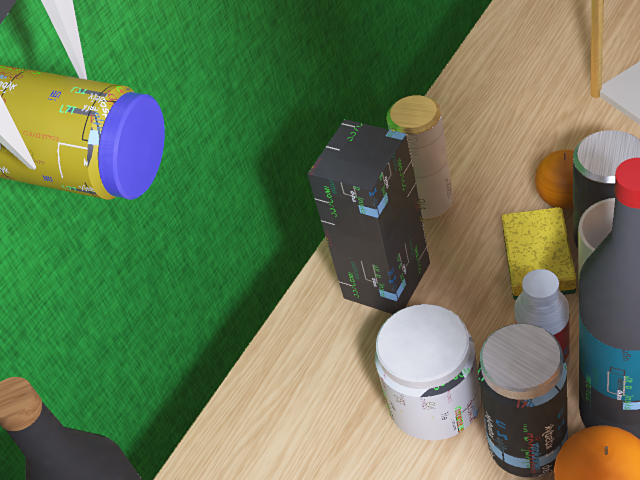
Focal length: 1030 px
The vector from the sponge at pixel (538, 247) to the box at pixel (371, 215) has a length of 7.8 inches.
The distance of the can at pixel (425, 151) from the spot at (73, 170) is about 15.7 inches.
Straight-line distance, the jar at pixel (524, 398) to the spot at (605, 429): 3.5 inches.
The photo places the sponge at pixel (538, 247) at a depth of 39.1 inches.
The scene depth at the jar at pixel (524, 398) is 30.5 inches.
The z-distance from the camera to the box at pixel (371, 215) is 35.2 inches.
